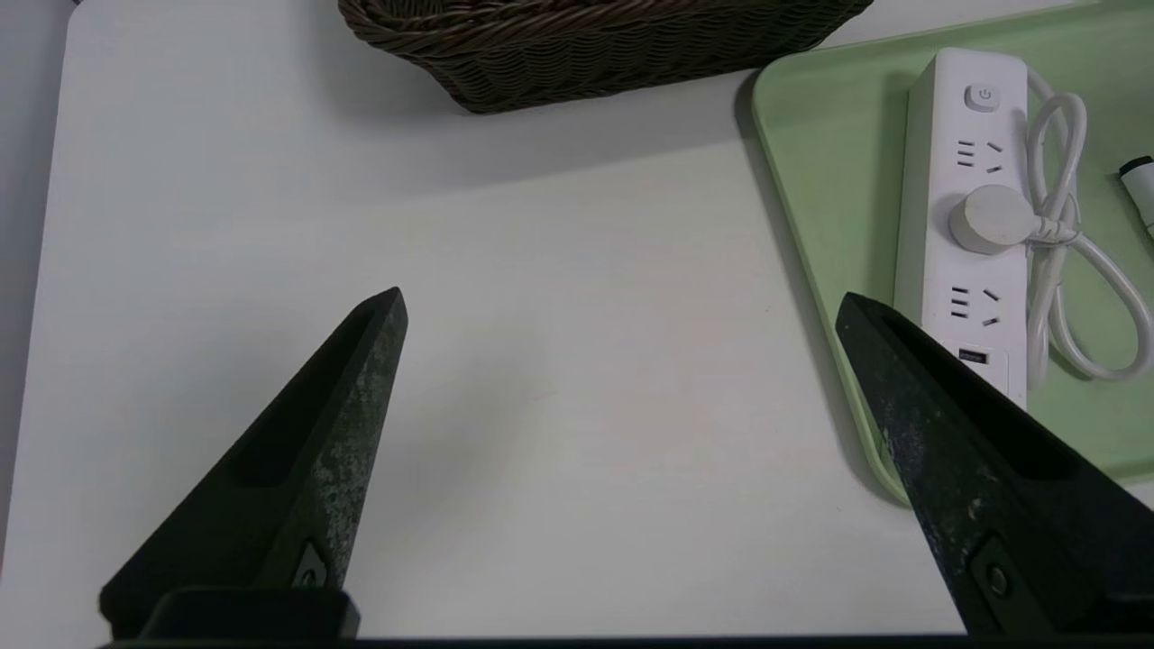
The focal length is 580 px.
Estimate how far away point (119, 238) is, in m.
0.339
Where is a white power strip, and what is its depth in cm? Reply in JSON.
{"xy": [978, 224], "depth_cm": 26.8}
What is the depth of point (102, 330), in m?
0.321
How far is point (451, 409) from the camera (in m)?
0.299
